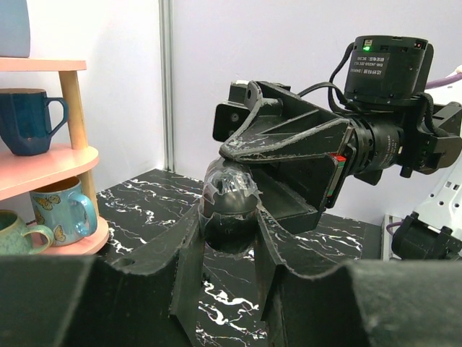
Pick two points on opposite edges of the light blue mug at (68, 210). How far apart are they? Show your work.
Physical size ≈ 11.1 cm
Edge pixels: (36, 222), (91, 202)
Apparent size = √((91 − 36)² + (222 − 202)²) = 59 px
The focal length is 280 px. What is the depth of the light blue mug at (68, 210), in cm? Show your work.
Distance from the camera = focal length × physical size ÷ apparent size = 280 × 11.1 ÷ 59 = 52.7 cm
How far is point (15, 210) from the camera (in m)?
0.589
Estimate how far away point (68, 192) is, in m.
0.500
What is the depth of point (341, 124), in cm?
17.1
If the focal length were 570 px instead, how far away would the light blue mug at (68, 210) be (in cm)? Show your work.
Distance from the camera = focal length × physical size ÷ apparent size = 570 × 11.1 ÷ 59 = 107.2 cm
